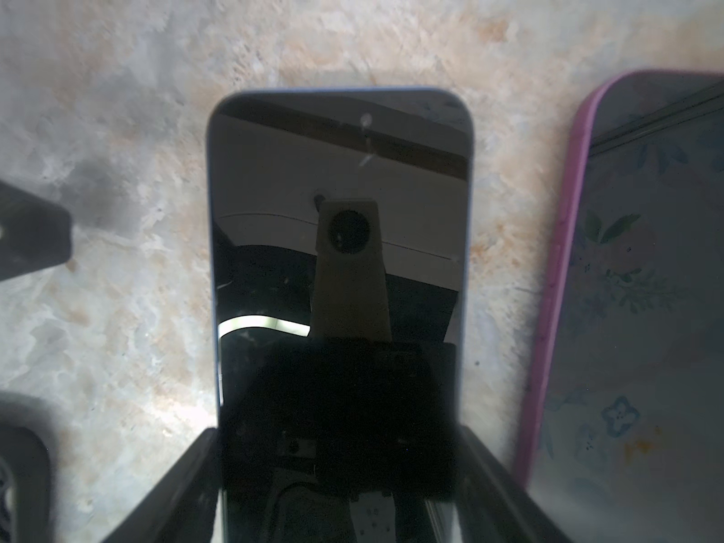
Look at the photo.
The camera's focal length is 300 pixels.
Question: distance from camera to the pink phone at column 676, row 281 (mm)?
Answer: It's roughly 86 millimetres from the lens.

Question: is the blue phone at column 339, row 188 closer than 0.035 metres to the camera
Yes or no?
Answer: no

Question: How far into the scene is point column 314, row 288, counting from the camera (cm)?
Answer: It's roughly 8.5 centimetres from the lens.

